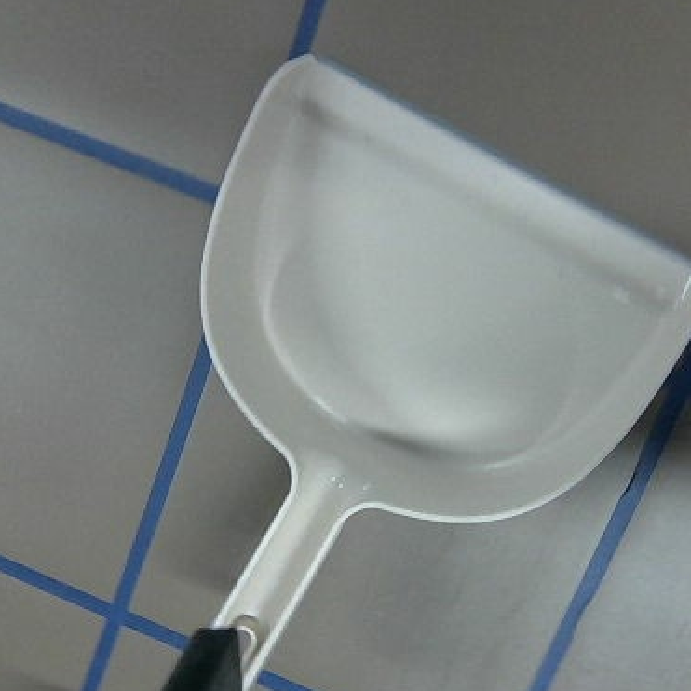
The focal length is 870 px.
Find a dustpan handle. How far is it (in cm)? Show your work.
Pixel: (272, 583)
Edge pixels: (251, 560), (306, 588)
Span in the image = sqrt((306 - 251)^2 + (588 - 560)^2) = 62 px
Actual span: about 2.8 cm
Distance from the camera = focal length * actual span / span in the image = 870 * 2.8 / 62 = 39.3 cm
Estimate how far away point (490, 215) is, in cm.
43.4
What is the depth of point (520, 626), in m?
0.473
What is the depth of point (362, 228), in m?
0.443
